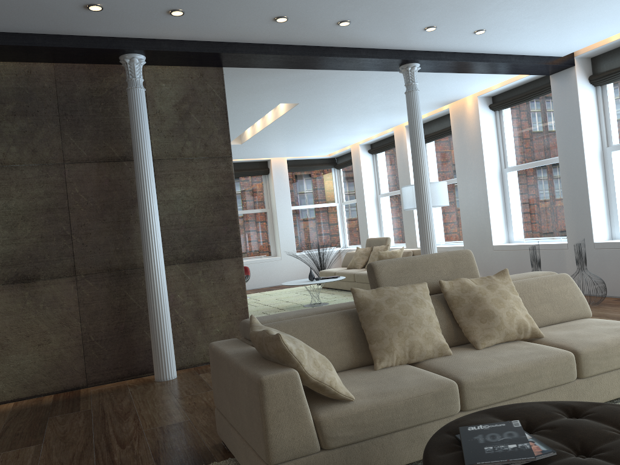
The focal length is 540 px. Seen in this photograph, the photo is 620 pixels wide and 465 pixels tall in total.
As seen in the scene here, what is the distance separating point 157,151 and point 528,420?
4.08 meters

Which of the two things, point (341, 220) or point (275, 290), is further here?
point (341, 220)

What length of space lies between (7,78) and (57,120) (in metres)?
0.51

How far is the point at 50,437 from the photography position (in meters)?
3.54

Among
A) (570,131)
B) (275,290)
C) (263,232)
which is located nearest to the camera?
(570,131)

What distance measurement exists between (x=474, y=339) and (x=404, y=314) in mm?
468

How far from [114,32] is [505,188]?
245 inches

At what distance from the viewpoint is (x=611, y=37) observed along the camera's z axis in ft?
20.4

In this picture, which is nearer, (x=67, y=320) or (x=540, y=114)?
(x=67, y=320)

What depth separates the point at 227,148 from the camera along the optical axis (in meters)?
5.36

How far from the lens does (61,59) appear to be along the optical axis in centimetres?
467

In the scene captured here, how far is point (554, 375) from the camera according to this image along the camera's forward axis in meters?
2.84

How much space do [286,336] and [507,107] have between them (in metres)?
6.90

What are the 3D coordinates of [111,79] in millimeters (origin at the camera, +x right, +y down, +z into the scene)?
(-1832, -1412, 4960)

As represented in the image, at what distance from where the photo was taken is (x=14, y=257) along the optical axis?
459 cm

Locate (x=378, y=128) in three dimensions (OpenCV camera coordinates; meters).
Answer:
(1.30, -1.97, 10.18)

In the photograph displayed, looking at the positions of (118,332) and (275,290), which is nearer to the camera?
(118,332)

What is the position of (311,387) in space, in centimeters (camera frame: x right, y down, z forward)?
(1, 69, 240)

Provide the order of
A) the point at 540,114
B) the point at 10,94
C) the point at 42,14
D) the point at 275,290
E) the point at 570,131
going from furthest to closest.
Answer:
the point at 275,290, the point at 540,114, the point at 570,131, the point at 10,94, the point at 42,14

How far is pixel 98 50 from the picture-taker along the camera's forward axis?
457 cm

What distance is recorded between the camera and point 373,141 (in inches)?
462

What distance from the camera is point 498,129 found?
8.44 m

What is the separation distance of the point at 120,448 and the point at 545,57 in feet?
20.3
